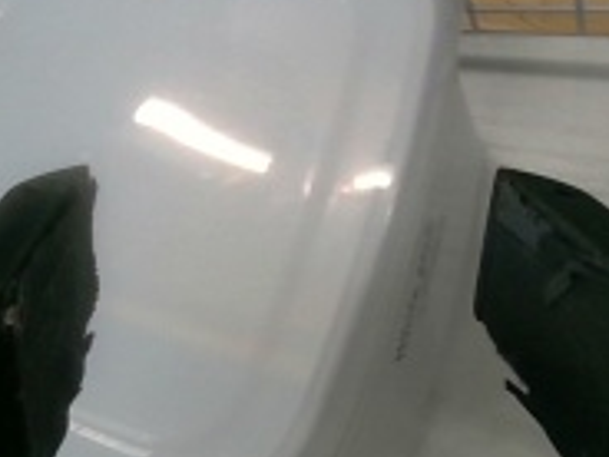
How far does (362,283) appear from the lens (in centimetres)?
10.8

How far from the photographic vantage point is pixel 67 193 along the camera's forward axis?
3.53 inches

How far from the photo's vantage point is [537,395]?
8.9 cm

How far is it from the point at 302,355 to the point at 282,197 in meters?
0.026

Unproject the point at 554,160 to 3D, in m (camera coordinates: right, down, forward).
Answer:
(0.056, -0.016, 0.171)

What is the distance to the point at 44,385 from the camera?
0.078m

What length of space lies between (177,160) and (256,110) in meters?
0.017

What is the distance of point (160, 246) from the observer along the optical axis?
0.124 m

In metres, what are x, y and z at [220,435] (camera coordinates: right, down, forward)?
(-0.013, 0.031, 0.107)

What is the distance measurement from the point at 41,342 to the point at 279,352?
4.1cm

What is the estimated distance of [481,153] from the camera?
0.178 m

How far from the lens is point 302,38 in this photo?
127 mm

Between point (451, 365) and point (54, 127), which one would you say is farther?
point (451, 365)

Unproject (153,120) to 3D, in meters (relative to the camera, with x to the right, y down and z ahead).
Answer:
(-0.029, -0.021, 0.134)

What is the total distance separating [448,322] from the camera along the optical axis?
0.169m

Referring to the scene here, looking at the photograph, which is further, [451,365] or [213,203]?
[451,365]

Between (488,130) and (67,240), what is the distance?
4.72 inches

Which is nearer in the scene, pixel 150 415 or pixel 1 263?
pixel 1 263

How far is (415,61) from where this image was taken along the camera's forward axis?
0.116 meters

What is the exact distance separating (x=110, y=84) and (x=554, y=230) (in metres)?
0.093

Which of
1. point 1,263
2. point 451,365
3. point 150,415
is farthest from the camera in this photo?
point 451,365

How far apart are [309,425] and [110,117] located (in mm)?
72

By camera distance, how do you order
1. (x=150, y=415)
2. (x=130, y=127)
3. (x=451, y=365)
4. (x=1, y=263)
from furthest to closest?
(x=451, y=365) → (x=130, y=127) → (x=150, y=415) → (x=1, y=263)
